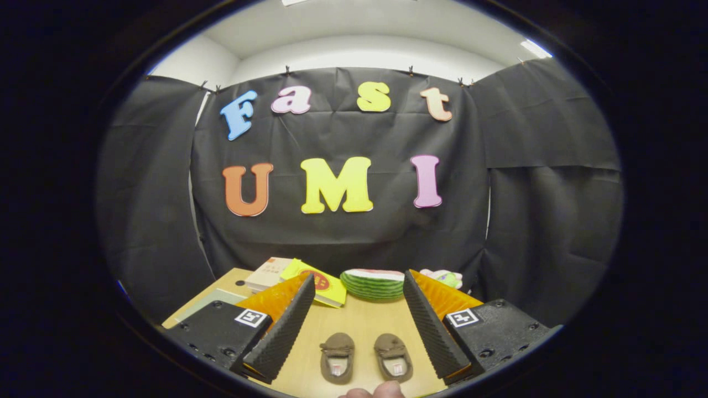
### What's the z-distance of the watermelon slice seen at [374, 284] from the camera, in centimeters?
58 cm

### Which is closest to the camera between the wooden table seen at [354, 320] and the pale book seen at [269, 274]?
The wooden table

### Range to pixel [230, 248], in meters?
0.82 m

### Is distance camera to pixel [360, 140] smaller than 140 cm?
Yes

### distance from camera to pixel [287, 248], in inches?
33 in

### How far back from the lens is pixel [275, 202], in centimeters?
83 cm

